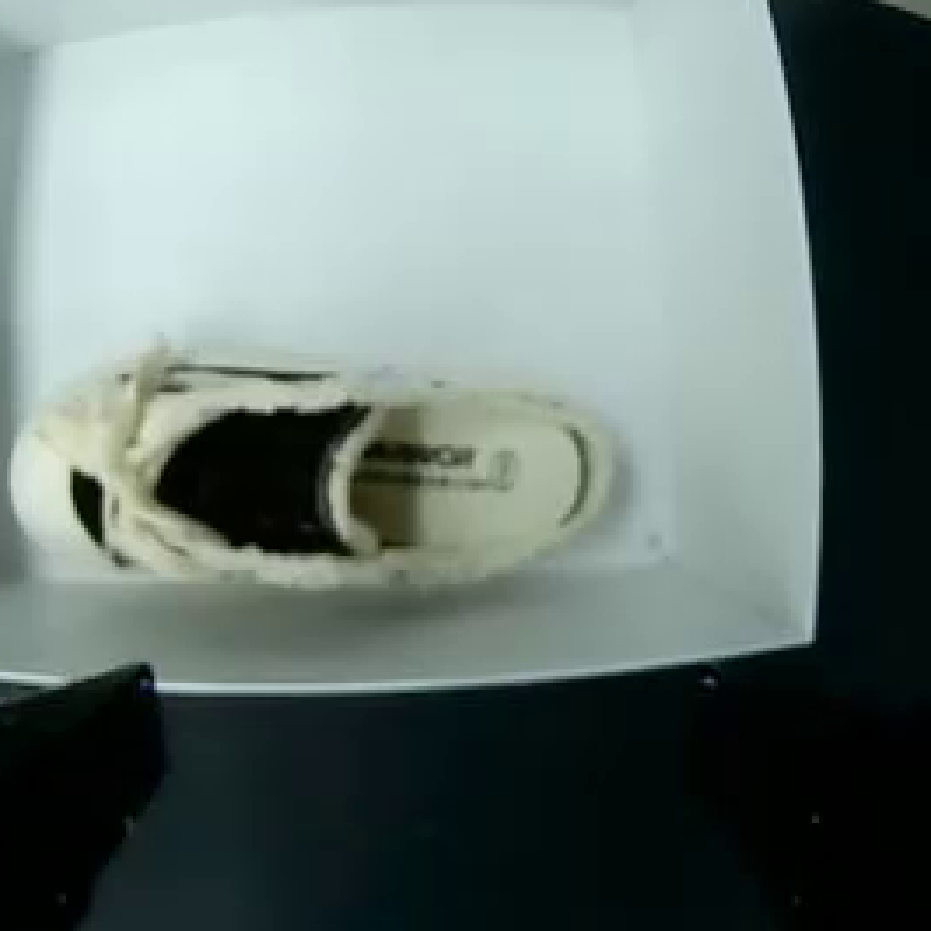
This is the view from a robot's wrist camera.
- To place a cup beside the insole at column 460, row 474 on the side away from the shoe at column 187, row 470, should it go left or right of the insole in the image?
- right
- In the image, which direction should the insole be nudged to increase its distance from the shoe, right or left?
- right
